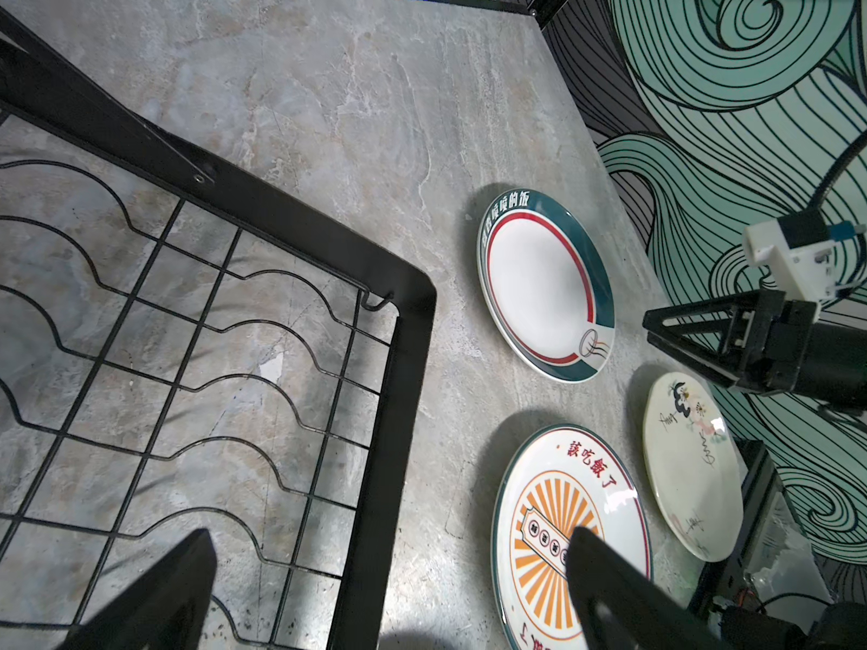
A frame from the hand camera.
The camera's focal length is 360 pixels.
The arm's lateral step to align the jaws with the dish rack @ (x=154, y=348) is 13.6 centimeters left.
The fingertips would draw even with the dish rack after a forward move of 12.2 centimeters.
